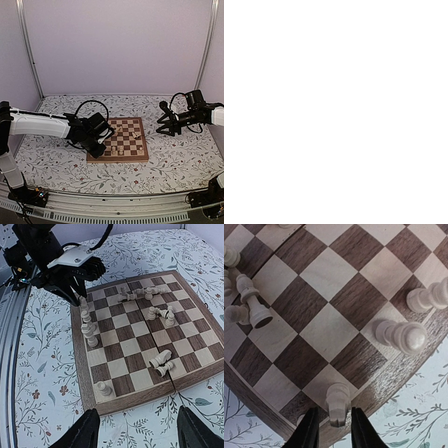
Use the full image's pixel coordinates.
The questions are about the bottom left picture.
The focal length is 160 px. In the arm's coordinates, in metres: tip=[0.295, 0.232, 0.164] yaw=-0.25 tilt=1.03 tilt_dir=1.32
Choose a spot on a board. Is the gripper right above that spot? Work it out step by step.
Board: at (125, 349)
Where the gripper would land: (138, 424)
Offset right in the picture ≈ -0.019 m
Offset up in the picture ≈ 0.123 m
Picture right, in the arm's axes = (cos(yaw), sin(yaw)) = (cos(-0.25), sin(-0.25)) = (0.969, -0.247)
Picture up, in the arm's axes = (-sin(yaw), cos(yaw)) = (0.247, 0.969)
Move = offset right · picture right + offset up · picture up = -0.019 · (0.969, -0.247) + 0.123 · (0.247, 0.969) = (0.012, 0.124) m
New position = tip + move = (0.295, 0.232) + (0.012, 0.124) = (0.307, 0.356) m
Length of the move = √(0.012² + 0.124²) = 0.125 m
Lined up (within 0.02 m)? 0.125 ≥ 0.02, so no
